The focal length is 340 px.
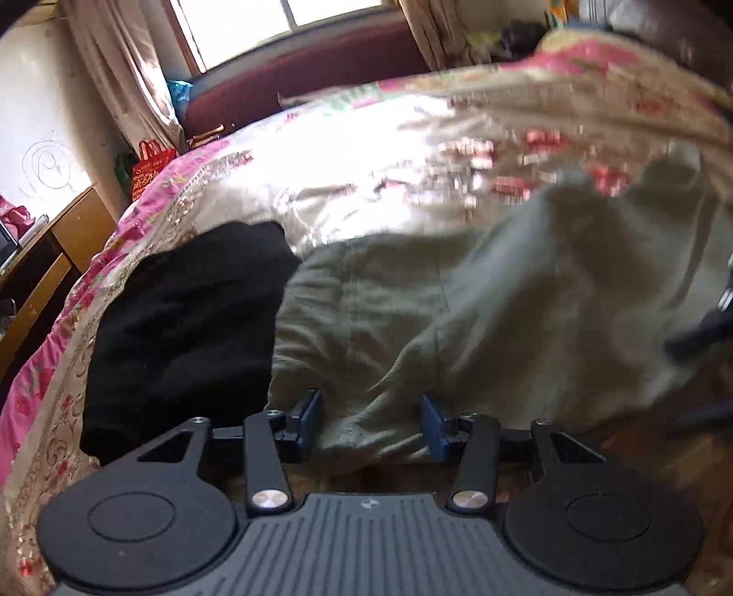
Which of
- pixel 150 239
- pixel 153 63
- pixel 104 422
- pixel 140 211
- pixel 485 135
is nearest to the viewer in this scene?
pixel 104 422

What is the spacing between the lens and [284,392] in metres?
0.157

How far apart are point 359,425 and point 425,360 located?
41 millimetres

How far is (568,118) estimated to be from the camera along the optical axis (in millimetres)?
482

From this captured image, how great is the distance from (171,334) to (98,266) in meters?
0.551

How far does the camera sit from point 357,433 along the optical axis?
0.478 ft

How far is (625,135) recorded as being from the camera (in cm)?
39.1

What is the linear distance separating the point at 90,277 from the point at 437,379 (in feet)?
2.393

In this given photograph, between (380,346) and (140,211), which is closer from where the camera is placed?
(380,346)

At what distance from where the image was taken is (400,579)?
4.3cm

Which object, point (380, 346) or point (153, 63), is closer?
point (380, 346)

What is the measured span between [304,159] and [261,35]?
80.09 inches

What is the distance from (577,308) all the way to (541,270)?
0.093 feet

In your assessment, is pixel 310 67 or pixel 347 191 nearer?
pixel 347 191

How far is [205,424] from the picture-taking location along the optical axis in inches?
3.41

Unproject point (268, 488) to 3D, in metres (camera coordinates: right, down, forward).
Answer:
(-0.022, 0.036, 0.065)

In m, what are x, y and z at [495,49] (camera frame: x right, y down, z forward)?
(0.732, -1.560, 1.417)

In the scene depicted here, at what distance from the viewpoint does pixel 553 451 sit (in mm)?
72

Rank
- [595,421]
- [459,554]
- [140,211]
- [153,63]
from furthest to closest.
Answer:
[153,63] → [140,211] → [595,421] → [459,554]

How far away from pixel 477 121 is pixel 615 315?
509 mm

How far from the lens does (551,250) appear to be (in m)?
0.172

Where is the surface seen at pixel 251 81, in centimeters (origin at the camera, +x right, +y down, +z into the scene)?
(-72.8, -147.3, 165.5)

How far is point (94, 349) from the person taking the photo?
0.221m
